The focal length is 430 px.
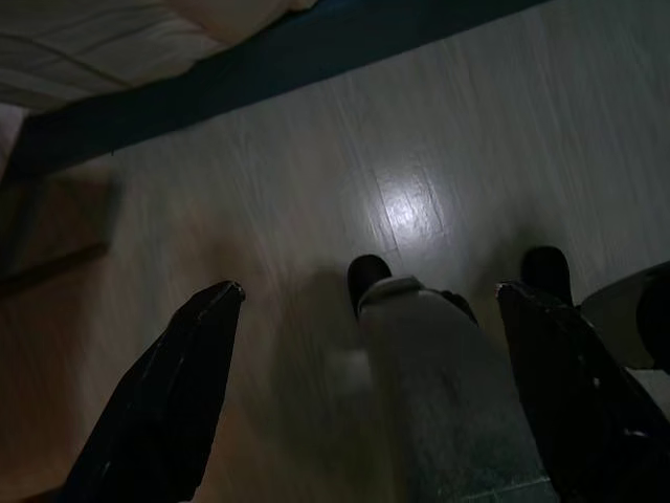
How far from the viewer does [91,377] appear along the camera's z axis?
2.131ft

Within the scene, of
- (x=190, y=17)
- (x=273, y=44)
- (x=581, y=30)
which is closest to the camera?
(x=190, y=17)

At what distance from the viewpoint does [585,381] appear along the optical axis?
0.07 meters

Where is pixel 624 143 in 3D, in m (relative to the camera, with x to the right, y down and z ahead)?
(0.434, -0.152, 0.629)

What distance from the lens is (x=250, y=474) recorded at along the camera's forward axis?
647 millimetres

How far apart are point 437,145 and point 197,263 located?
403 millimetres

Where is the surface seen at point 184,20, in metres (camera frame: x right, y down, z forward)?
(-0.128, -0.190, 0.358)

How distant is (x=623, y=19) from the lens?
0.62 metres

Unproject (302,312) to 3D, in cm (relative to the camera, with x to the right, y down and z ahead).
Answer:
(-5.2, 10.3, 64.5)

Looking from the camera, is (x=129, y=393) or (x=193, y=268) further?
(x=193, y=268)

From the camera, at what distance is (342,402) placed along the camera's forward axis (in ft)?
2.11

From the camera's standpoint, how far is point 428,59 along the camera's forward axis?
62.8 cm

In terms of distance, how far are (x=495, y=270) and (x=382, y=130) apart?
27.2cm

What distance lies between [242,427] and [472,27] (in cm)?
69.2

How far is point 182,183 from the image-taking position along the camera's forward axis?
0.64 metres

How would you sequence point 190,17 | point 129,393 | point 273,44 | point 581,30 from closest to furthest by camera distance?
point 129,393 → point 190,17 → point 273,44 → point 581,30

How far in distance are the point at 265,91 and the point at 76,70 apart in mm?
257

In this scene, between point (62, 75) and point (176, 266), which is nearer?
point (62, 75)

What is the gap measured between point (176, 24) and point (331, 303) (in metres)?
0.42

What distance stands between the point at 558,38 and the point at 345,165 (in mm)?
368

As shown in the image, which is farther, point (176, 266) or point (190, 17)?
point (176, 266)

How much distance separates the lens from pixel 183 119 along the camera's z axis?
1.971ft

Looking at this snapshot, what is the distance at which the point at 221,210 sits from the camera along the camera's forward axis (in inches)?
25.30
